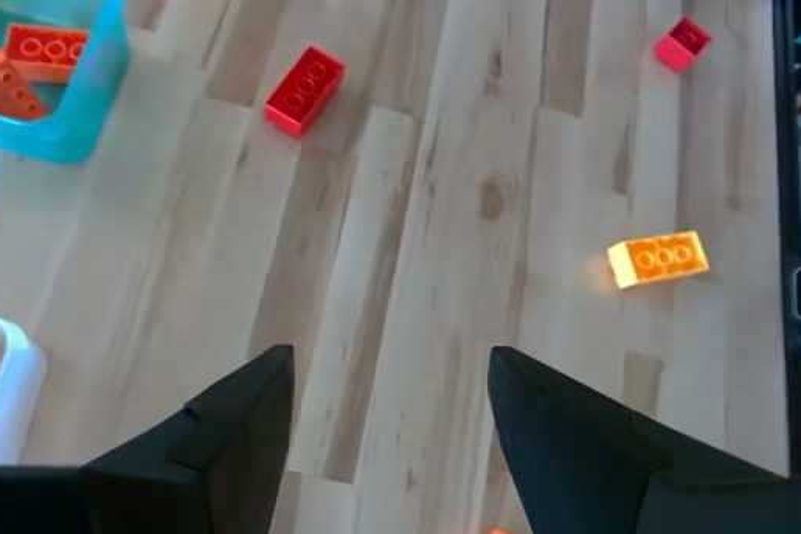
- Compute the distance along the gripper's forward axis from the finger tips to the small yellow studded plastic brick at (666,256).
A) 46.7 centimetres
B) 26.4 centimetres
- B) 26.4 centimetres
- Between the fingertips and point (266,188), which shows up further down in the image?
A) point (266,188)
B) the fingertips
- B) the fingertips
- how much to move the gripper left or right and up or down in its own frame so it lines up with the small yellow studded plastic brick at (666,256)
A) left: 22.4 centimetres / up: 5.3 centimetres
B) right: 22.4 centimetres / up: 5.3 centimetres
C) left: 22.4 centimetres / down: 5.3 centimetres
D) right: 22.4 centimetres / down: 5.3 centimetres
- D) right: 22.4 centimetres / down: 5.3 centimetres
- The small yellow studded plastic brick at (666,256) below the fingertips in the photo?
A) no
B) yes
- A) no
